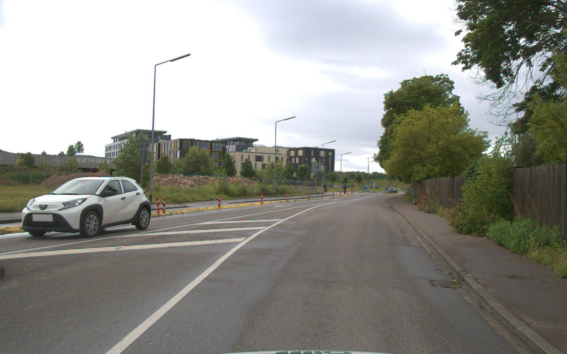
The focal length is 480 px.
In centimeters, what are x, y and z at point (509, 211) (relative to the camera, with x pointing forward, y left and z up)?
(1459, -678, -110)

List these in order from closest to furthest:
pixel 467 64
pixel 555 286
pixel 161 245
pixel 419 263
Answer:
pixel 555 286, pixel 419 263, pixel 161 245, pixel 467 64

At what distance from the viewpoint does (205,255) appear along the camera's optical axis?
31.2 feet

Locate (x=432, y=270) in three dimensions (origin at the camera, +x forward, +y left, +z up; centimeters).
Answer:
(925, -281, -177)

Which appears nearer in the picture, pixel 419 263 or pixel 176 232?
pixel 419 263

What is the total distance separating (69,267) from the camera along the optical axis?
770 cm

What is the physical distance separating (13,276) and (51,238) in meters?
5.10

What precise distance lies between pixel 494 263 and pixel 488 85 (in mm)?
18938

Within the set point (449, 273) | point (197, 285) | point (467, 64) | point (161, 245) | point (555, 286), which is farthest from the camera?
point (467, 64)

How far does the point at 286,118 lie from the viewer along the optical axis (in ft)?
180

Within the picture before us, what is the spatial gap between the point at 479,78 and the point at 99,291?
88.8 ft

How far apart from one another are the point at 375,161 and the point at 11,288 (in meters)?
48.2

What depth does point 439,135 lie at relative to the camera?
41121 millimetres

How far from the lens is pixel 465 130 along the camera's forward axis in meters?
44.6

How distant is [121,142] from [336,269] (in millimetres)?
36064

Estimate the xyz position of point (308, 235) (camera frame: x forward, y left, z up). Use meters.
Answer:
(14.36, -0.62, -1.76)

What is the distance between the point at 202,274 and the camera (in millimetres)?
7632

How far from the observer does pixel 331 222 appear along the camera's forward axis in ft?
62.1

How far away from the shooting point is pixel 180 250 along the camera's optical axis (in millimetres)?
10032

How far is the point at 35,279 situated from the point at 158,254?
286 centimetres

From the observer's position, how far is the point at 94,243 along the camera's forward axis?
1047 centimetres

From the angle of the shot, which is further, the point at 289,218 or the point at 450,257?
the point at 289,218

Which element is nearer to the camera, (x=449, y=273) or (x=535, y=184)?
(x=449, y=273)
